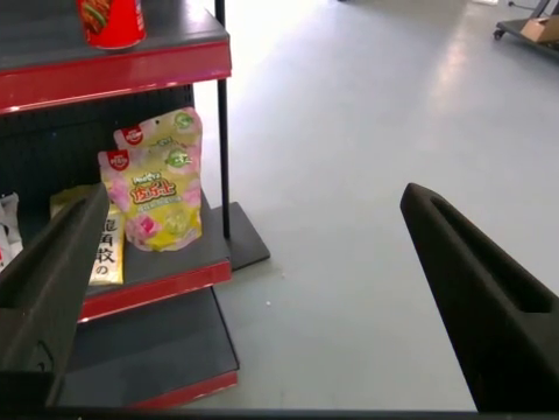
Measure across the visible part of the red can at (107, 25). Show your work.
Actual size: about 6.2 cm
Endpoints: (83, 25), (143, 25)
Apparent size = 143 - 83 = 60 px
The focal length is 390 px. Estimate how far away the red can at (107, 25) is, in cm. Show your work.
Depth = focal length * actual size / apparent size = 390 * 6.2 / 60 = 40.3 cm
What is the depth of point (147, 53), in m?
0.419
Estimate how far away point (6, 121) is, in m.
0.751
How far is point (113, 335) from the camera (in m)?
1.081
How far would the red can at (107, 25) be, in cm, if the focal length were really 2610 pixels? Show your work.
Depth = focal length * actual size / apparent size = 2610 * 6.2 / 60 = 269.7 cm
